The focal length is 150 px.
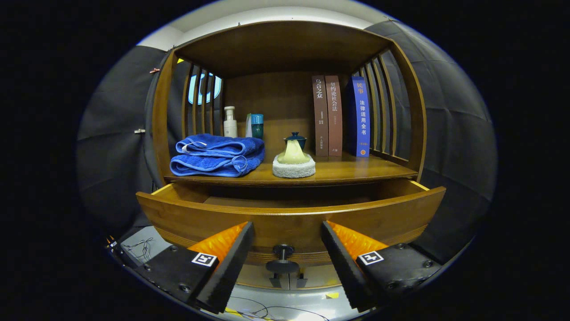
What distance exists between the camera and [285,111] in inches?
19.85

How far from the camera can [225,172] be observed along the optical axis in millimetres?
236

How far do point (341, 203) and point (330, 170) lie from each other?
13.0 centimetres

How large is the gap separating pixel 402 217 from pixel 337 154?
271 mm

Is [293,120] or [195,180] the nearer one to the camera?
[195,180]

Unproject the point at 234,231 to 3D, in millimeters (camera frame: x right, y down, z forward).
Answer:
(-51, 70, 118)

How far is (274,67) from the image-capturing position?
41.4 centimetres

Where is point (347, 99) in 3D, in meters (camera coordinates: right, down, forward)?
(0.186, -0.242, 0.388)

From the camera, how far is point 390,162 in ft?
0.939

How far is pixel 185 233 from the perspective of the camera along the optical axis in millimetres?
155

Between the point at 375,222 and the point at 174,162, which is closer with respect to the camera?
the point at 375,222

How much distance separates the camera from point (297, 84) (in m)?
0.474

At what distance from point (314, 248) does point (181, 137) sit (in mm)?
1119

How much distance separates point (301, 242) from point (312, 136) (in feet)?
1.469

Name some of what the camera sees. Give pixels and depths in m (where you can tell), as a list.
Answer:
- small dark lidded pot [295,137]
- wooden drawer [289,216]: 0.142 m
- countertop [356,167]: 0.268 m
- teal cup [256,125]: 0.405 m
- white pump bottle [230,121]: 0.409 m
- folded blue towel [217,156]: 0.234 m

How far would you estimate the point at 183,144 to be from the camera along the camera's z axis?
242 mm

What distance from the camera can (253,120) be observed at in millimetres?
402

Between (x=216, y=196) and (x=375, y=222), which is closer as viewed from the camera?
(x=375, y=222)
